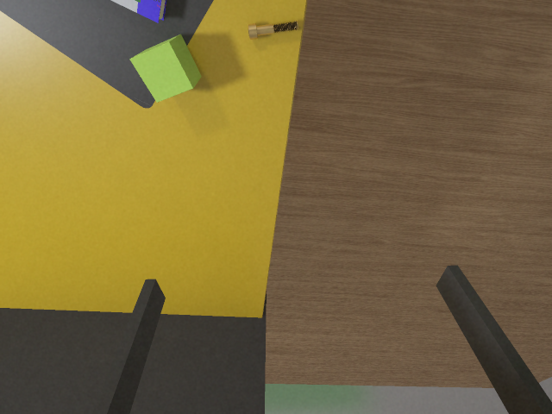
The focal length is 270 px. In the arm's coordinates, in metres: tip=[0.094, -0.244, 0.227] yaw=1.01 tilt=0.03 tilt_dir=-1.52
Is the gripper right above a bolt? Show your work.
Bolt: at (269, 28)
Where the gripper would land: (280, 68)
Gap right in the image ≈ -0.012 m
Gap up in the image ≈ 0.045 m
Image right, in the arm's axes = (cos(yaw), sin(yaw)) = (cos(1.01), sin(1.01)) = (0.532, 0.847)
Image up, in the arm's axes = (-sin(yaw), cos(yaw)) = (-0.847, 0.532)
Move = gap right × image right + gap up × image up = -0.012 × (0.532, 0.847) + 0.045 × (-0.847, 0.532) = (-0.044, 0.014) m
Goal = tip + move = (0.094, -0.244) + (-0.044, 0.014) = (0.050, -0.230) m
Distance to move = √((-0.044)² + 0.014²) = 0.046 m
Lined up (within 0.02 m)? 0.046 ≥ 0.02, so no
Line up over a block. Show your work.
Block: at (167, 68)
Where the gripper would land: (280, 68)
Gap right in the image ≈ -0.126 m
Gap up in the image ≈ 0.016 m
Image right, in the arm's axes = (cos(yaw), sin(yaw)) = (cos(1.01), sin(1.01)) = (0.532, 0.847)
Image up, in the arm's axes = (-sin(yaw), cos(yaw)) = (-0.847, 0.532)
Move = gap right × image right + gap up × image up = -0.126 × (0.532, 0.847) + 0.016 × (-0.847, 0.532) = (-0.081, -0.098) m
Goal = tip + move = (0.094, -0.244) + (-0.081, -0.098) = (0.013, -0.342) m
Distance to move = √((-0.081)² + (-0.098)²) = 0.127 m
Lined up before the move (within 0.02 m)? 0.127 ≥ 0.02, so no
